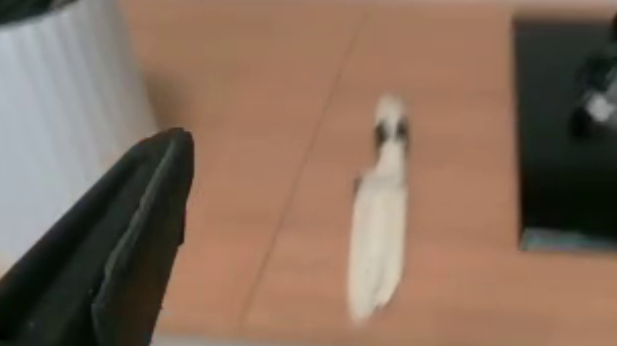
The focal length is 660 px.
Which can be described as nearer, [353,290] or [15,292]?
[15,292]

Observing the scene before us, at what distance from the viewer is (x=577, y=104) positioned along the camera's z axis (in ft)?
2.003

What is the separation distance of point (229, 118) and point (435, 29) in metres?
0.270

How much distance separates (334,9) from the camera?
2.724 ft

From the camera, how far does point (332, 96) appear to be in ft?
2.216

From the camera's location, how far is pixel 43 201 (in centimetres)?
47.0

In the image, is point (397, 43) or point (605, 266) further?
point (397, 43)

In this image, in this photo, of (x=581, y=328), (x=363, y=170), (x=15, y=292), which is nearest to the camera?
(x=15, y=292)

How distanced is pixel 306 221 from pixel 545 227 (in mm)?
188

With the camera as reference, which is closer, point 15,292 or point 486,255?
point 15,292

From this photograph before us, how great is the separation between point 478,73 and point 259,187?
26.5 cm

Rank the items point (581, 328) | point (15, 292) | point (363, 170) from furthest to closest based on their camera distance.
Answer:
1. point (363, 170)
2. point (581, 328)
3. point (15, 292)

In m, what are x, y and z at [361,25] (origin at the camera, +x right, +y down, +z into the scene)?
(0.064, -0.176, 0.788)

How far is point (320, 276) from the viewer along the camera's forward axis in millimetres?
492

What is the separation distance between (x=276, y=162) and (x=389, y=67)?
18.6 cm

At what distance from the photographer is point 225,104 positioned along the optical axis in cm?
69.0

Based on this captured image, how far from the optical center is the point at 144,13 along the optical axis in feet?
2.889

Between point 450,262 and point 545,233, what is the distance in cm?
7.8

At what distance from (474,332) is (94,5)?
1.106 feet

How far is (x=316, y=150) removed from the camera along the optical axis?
60.9 centimetres

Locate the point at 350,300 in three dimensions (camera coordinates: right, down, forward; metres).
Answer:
(0.030, 0.089, 0.462)

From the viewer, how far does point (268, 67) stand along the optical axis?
73.5cm

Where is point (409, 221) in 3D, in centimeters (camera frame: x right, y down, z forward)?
(8.1, 3.9, 52.1)
